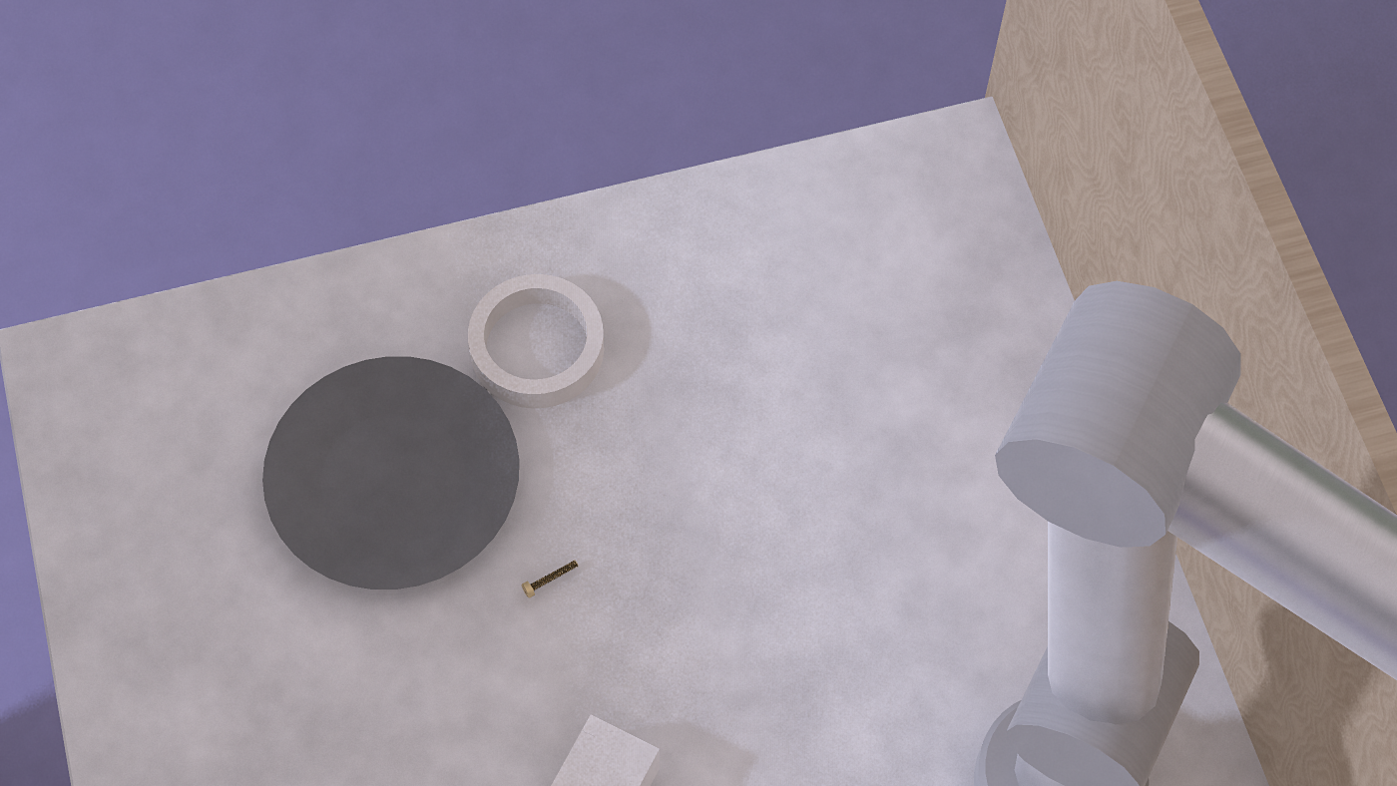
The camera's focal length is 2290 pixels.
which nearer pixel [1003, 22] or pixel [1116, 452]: pixel [1116, 452]
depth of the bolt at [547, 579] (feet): 5
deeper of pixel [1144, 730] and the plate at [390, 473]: plate at [390, 473]
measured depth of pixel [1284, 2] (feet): 9
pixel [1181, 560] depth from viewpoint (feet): 5
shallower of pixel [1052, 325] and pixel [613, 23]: pixel [1052, 325]
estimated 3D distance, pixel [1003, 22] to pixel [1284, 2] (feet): 4
